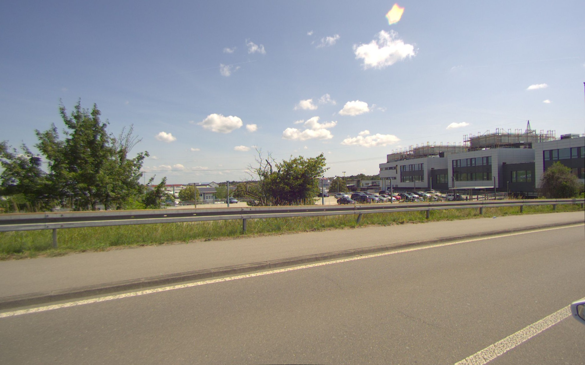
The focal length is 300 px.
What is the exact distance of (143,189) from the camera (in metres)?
9.64

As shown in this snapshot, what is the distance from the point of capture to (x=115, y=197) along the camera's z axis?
1004 centimetres

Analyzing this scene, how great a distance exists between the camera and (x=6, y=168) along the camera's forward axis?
8475 millimetres

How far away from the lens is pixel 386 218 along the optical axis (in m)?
10.9

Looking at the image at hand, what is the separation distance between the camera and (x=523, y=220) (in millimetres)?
11737

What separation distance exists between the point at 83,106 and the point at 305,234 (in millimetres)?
7590

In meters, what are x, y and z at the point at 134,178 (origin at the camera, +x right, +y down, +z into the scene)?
(-5.30, -0.21, 9.92)

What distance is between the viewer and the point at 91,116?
911 cm

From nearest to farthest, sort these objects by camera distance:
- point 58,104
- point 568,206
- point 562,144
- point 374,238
1. point 374,238
2. point 58,104
3. point 568,206
4. point 562,144

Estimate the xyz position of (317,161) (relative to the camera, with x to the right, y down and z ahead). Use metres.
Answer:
(0.87, -0.88, 11.67)

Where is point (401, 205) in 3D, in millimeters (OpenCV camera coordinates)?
(4047, 768, 11350)

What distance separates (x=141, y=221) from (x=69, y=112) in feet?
17.5

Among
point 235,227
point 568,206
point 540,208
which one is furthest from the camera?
point 568,206

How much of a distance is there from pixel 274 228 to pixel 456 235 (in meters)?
5.12

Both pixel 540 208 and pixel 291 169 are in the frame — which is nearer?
pixel 291 169

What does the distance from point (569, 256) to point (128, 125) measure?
11949mm

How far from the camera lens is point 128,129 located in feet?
32.6

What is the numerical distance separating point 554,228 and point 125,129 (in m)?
14.6

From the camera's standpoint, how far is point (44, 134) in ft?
26.8

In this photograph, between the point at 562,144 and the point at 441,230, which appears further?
the point at 562,144

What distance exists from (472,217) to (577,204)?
13.5 meters

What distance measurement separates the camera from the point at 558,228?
10487mm

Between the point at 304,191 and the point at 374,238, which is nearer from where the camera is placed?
the point at 374,238
